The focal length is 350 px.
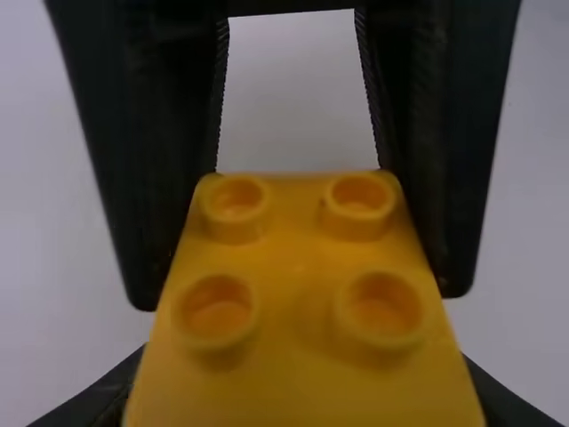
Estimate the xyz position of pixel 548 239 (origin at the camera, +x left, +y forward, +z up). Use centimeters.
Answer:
(-9.6, 13.0, -0.9)

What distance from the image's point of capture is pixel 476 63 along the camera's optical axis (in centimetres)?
3.8

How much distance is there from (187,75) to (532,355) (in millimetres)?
119

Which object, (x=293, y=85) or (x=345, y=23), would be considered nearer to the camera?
(x=293, y=85)

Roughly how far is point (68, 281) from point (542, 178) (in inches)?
7.59

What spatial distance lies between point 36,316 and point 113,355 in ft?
0.10

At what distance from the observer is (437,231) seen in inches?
1.66

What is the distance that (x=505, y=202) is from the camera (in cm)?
14.1

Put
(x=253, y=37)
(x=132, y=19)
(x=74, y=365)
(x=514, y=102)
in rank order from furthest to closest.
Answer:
(x=253, y=37), (x=514, y=102), (x=74, y=365), (x=132, y=19)

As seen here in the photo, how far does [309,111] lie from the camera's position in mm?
182

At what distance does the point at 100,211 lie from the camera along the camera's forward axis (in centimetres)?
13.7

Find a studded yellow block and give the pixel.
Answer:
[298,277]

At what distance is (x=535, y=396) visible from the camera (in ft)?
0.31

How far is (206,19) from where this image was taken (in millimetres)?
75

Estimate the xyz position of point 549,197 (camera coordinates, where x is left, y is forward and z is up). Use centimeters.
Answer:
(-10.8, 14.4, 0.8)

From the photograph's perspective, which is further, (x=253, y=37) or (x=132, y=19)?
(x=253, y=37)

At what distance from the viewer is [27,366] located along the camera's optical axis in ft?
0.33

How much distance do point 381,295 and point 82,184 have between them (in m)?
0.15
